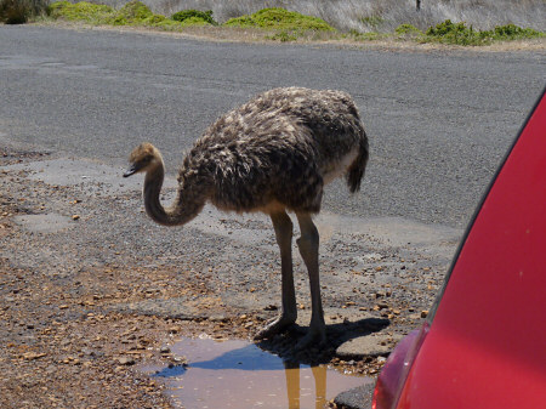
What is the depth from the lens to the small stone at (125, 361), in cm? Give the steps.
Edges: (117, 361), (135, 361)
True span across the view ≈ 10.1 cm
Span in the image = 135 - 117 = 18 px
Focal length ≈ 890 px
Depth = focal length × true span / span in the image = 890 × 10.1 / 18 = 499.4 cm
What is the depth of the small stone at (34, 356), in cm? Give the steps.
Edges: (23, 355), (45, 356)
True span across the view ≈ 12.9 cm
Span in the image = √((45 - 23)² + (356 - 355)²) = 22 px
Depth = focal length × true span / span in the image = 890 × 12.9 / 22 = 521.9 cm
